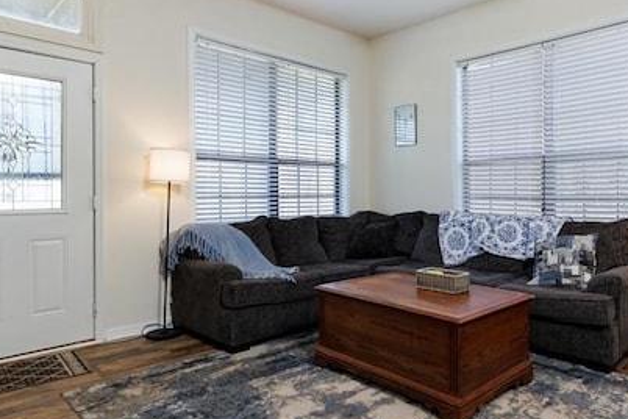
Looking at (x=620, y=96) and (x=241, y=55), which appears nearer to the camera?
(x=620, y=96)

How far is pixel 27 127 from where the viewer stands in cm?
344

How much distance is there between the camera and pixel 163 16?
3.93 metres

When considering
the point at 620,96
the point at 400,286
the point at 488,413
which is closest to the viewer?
the point at 488,413

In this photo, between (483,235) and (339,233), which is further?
(339,233)

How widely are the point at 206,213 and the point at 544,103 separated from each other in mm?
3109

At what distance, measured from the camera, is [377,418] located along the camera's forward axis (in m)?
2.27

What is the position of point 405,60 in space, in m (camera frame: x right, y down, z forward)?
(1.01, -1.63, 5.04)

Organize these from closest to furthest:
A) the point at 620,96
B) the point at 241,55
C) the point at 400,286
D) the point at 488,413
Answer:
the point at 488,413 → the point at 400,286 → the point at 620,96 → the point at 241,55

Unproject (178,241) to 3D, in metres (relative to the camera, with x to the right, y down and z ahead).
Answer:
(-1.01, 0.24, 3.81)

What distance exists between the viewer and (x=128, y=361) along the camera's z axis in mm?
3266

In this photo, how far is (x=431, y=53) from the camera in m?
4.75

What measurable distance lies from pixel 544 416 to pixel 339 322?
4.02ft

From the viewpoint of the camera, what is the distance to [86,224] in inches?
144

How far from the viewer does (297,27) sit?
4805 mm

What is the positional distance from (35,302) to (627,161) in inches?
173

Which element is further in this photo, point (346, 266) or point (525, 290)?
point (346, 266)

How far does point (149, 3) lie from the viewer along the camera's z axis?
386 cm

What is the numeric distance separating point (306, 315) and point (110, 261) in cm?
151

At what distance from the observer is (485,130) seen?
172 inches

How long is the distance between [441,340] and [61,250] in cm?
271

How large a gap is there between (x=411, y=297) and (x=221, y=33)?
2.95 meters

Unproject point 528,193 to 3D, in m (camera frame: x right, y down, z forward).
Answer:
(1.94, -0.15, 4.05)
